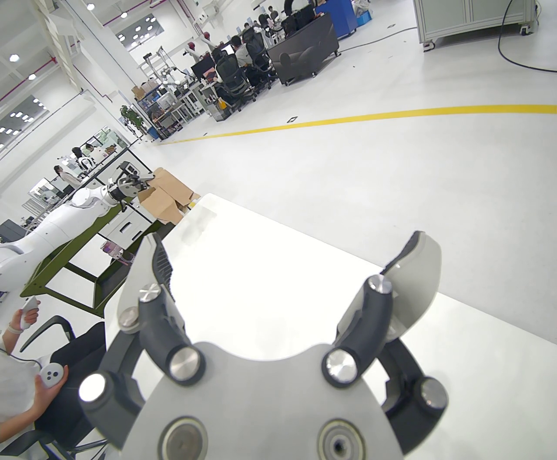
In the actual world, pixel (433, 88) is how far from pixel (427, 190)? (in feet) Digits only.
4.2
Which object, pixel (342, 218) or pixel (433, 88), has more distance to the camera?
pixel (433, 88)
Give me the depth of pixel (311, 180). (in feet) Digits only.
5.4
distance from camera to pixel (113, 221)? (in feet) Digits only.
5.0
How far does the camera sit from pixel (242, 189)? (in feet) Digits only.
6.9
